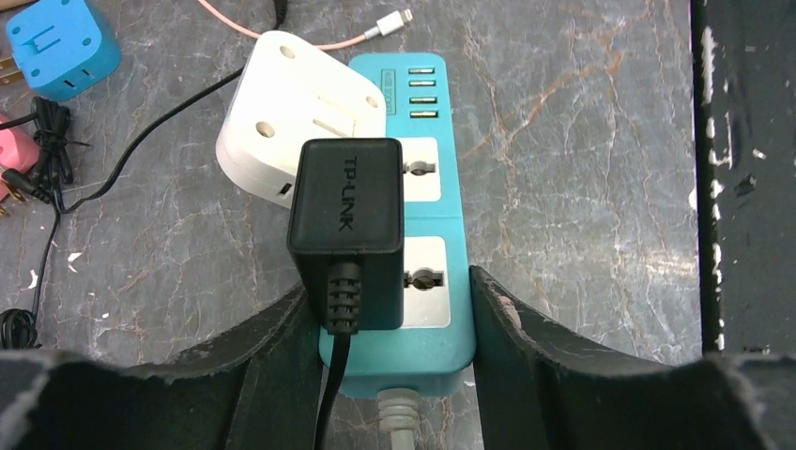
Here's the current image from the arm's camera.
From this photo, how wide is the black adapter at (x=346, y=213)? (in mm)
Around 25 mm.

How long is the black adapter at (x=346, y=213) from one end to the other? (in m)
Around 0.047 m.

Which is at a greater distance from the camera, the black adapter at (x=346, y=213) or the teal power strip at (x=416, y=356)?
The teal power strip.

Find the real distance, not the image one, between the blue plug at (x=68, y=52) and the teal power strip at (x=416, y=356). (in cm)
Around 28.7 cm.

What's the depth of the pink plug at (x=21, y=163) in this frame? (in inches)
Around 9.4 in.

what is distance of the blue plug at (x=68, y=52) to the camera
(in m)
Around 0.248 m.

